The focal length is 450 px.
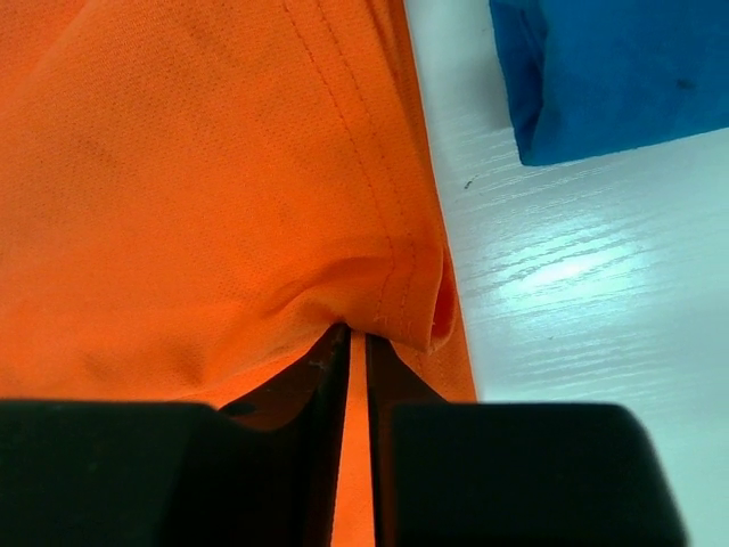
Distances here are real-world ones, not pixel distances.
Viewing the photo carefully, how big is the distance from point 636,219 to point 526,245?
0.108ft

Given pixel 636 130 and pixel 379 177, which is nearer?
pixel 636 130

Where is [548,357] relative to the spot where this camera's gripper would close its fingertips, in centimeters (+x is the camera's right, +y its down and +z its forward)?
(6.6, 1.1, 0.6)

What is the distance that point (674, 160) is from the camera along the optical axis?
0.412ft

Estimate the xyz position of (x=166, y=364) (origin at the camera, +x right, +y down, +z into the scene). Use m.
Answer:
(-0.077, 0.035, 0.166)

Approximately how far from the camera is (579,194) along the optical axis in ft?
0.429

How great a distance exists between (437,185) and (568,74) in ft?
0.161

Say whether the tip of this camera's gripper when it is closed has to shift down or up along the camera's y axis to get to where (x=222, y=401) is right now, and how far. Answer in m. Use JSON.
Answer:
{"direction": "down", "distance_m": 0.031}

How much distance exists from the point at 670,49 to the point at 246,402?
105 mm

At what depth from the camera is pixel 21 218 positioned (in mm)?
143

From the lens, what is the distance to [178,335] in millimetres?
159

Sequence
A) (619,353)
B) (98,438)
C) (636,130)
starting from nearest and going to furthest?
(98,438)
(636,130)
(619,353)

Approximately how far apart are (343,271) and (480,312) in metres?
0.048

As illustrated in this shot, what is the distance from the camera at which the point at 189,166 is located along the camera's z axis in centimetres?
13.1

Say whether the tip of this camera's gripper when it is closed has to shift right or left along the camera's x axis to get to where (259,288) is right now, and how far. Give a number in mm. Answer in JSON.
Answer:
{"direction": "left", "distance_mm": 32}

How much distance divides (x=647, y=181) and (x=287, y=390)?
0.379 ft

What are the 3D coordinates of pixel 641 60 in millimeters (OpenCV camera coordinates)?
(53, -42, 88)

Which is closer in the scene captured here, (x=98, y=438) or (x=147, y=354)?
(x=98, y=438)

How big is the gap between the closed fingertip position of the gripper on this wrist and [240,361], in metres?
0.044

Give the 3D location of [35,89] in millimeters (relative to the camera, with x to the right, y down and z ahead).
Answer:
(-94, -50, 123)

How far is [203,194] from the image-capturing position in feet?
0.442

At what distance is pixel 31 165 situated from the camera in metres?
0.134

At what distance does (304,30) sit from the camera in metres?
0.111

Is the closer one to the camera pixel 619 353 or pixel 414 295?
pixel 414 295

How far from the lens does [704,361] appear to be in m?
0.154

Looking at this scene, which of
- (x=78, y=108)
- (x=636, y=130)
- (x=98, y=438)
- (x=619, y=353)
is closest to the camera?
(x=98, y=438)

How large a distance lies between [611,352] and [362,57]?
0.125 m
